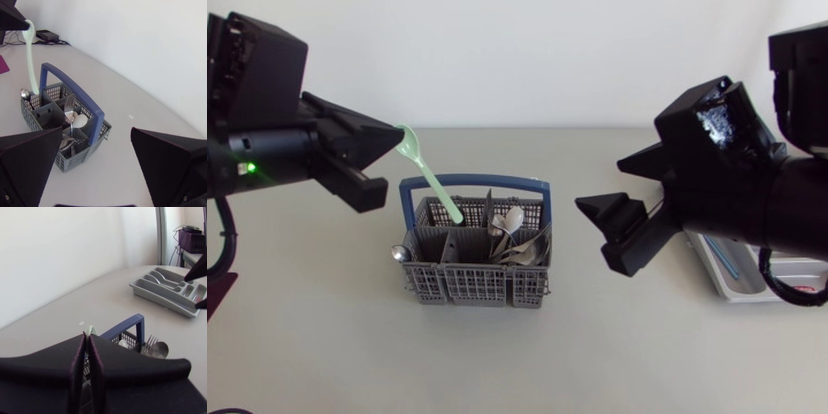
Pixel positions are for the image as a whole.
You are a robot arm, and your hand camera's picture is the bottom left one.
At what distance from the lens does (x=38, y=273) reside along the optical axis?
669 mm

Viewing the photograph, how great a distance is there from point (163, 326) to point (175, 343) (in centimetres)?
9.1

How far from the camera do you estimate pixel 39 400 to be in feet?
0.11

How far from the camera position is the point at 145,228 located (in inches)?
43.16

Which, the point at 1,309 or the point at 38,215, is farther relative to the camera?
the point at 1,309

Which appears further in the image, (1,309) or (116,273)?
(116,273)

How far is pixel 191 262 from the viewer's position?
1.12 m

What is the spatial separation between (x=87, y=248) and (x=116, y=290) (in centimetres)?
30.6

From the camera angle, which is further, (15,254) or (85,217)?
(85,217)

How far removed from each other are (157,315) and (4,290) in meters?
0.70

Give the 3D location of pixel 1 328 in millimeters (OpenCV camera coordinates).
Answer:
(-527, 105, 625)

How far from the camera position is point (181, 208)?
57.54 inches

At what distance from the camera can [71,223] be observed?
0.67 meters

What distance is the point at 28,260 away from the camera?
60.6 cm

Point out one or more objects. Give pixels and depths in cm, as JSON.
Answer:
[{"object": "organizer", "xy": [163, 299], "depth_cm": 59.1}]

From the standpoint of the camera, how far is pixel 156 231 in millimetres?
1220

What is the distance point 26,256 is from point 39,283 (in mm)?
160

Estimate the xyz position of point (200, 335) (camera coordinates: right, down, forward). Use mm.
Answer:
(364, 102, 459)
